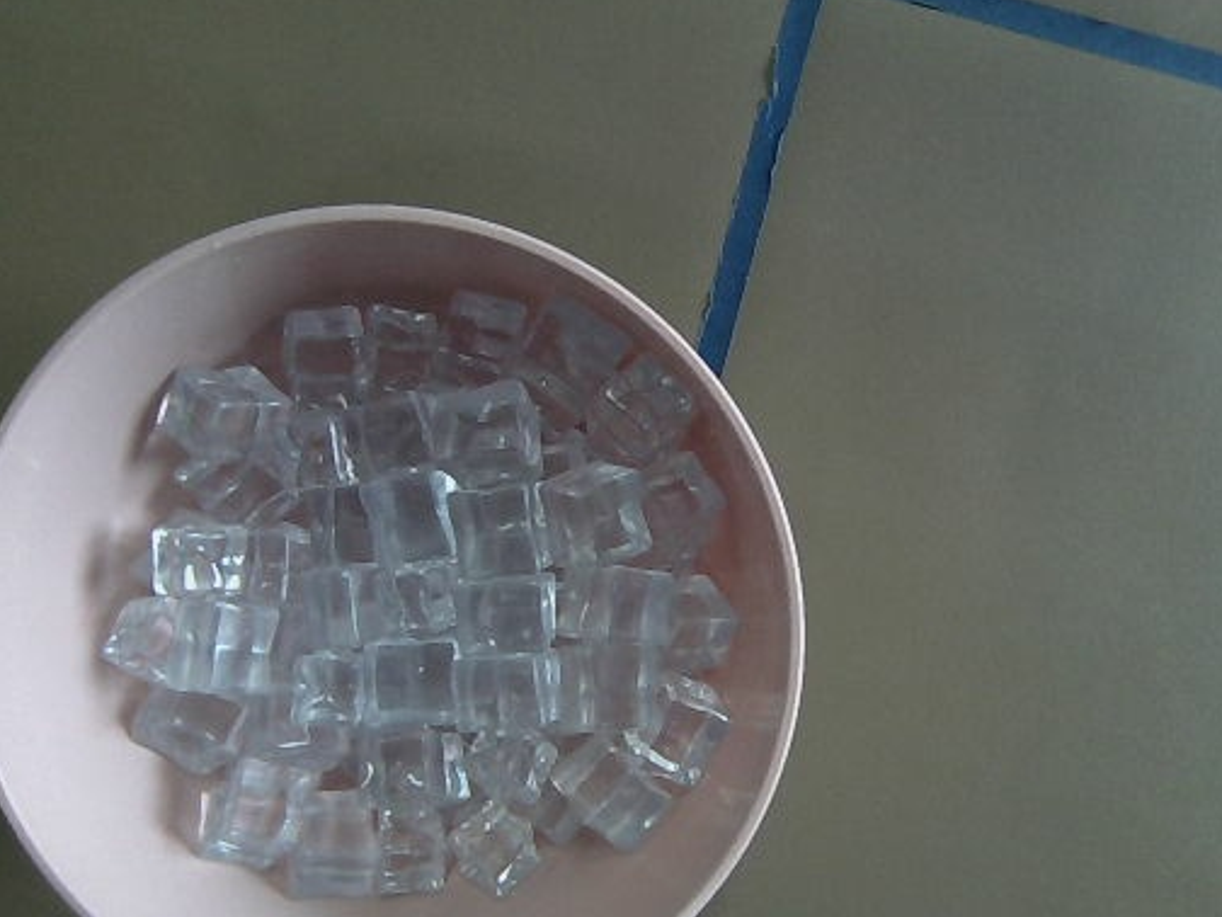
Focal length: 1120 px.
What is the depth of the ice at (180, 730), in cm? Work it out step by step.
Physical size ≈ 3.0 cm
Endpoints: (135, 721), (239, 742)
Apparent size = sqrt((239 - 135)^2 + (742 - 721)^2) = 106 px
Distance from the camera = focal length * physical size / apparent size = 1120 * 3.0 / 106 = 31.7 cm
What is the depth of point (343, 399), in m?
0.305
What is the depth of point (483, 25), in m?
0.349
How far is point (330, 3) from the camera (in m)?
0.349
